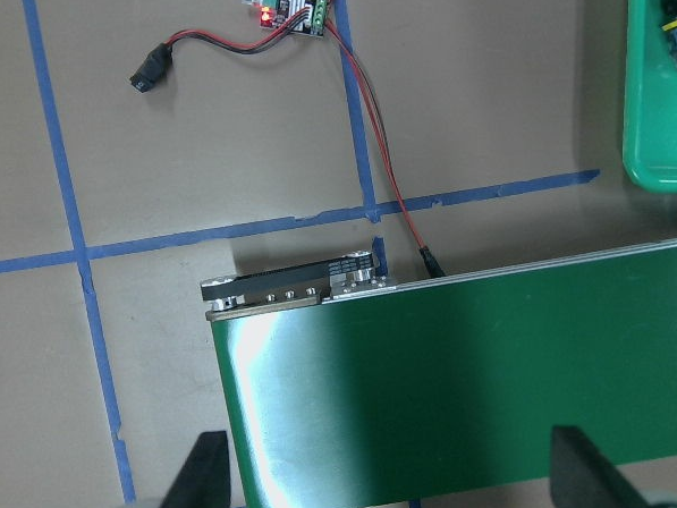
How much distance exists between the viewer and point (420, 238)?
42.2cm

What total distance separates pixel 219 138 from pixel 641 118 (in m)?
0.322

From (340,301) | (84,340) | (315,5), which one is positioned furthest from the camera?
(84,340)

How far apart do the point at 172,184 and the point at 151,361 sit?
0.147 m

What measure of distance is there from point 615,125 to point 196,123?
331 mm

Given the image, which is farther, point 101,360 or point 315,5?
point 101,360

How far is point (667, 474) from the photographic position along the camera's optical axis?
44.0 cm

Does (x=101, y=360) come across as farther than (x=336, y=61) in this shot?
Yes

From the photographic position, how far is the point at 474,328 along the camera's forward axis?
0.355 metres

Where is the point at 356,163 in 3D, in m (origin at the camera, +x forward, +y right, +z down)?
(0.418, 0.014, -0.072)

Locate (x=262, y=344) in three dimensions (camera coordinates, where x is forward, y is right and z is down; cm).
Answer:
(35.9, -5.2, 6.1)

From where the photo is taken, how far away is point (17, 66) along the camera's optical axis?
1.357 feet

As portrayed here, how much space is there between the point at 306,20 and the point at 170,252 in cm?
21.0

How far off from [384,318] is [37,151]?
12.02 inches

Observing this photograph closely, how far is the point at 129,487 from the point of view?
0.449m

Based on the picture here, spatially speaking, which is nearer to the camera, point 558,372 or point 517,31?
point 558,372

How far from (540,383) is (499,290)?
71 mm

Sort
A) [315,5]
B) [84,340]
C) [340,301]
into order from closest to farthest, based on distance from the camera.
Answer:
[340,301], [315,5], [84,340]

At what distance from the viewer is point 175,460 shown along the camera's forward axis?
17.55 inches

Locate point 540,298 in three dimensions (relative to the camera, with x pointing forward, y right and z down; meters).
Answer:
(0.353, 0.136, 0.030)

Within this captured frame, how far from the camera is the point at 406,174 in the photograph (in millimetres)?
419

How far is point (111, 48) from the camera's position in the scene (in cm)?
41.1

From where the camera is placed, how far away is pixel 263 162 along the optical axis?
1.375ft
